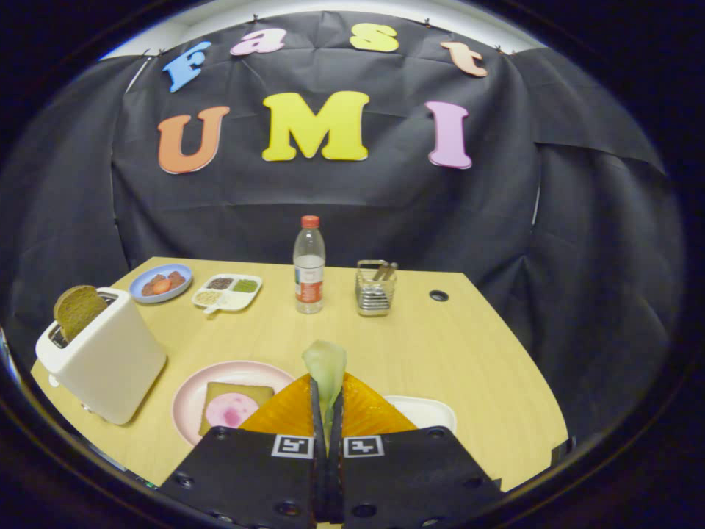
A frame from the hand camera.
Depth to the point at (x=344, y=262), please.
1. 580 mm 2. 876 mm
2
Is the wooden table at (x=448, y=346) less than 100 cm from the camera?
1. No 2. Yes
2
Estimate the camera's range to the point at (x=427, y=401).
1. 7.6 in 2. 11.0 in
2
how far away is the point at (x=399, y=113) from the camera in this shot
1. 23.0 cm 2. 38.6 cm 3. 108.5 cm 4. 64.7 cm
4
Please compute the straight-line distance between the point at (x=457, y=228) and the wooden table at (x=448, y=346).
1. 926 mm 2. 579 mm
2
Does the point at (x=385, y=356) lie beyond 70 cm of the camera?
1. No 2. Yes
1
